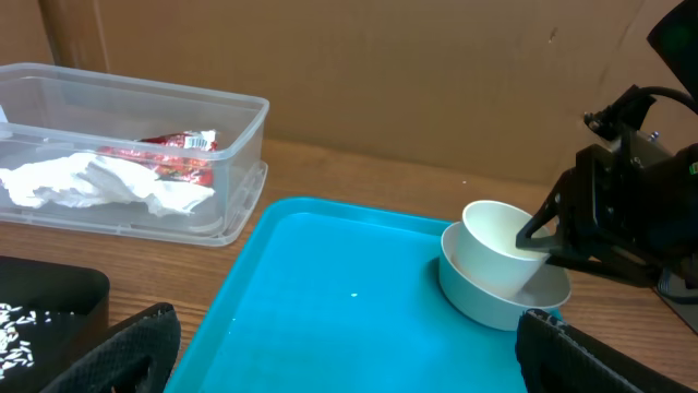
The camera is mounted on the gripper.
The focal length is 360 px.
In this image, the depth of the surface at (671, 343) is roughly 0.34 m.
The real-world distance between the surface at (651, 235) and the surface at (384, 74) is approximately 0.42 m.
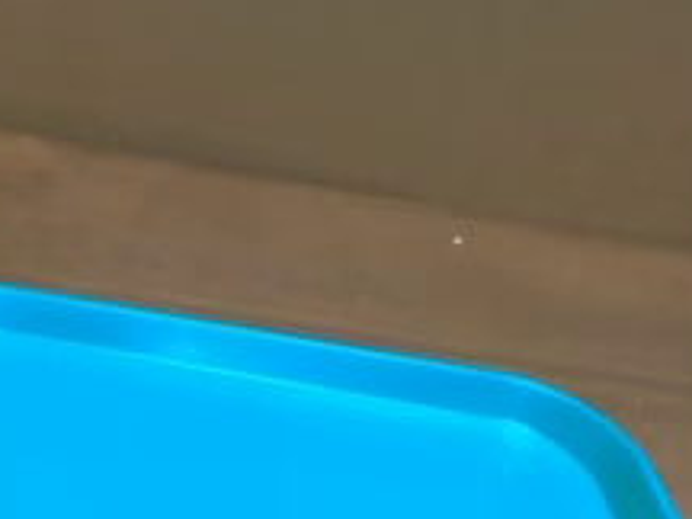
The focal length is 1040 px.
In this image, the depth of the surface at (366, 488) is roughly 0.39 m.
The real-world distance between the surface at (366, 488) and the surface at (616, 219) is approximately 0.33 m.
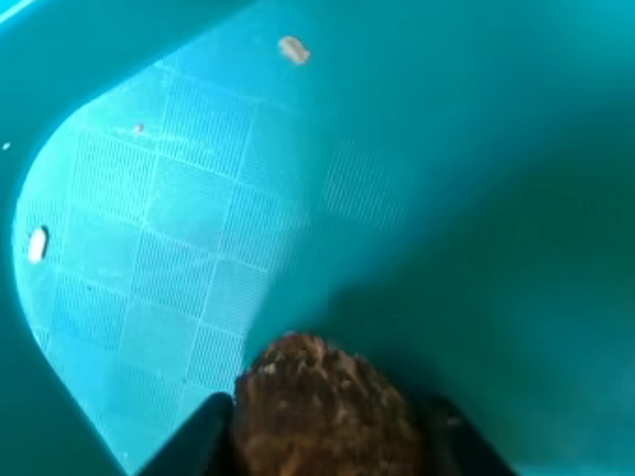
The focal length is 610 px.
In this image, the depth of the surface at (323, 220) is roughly 0.09 m.
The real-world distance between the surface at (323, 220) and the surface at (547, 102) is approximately 0.04 m.
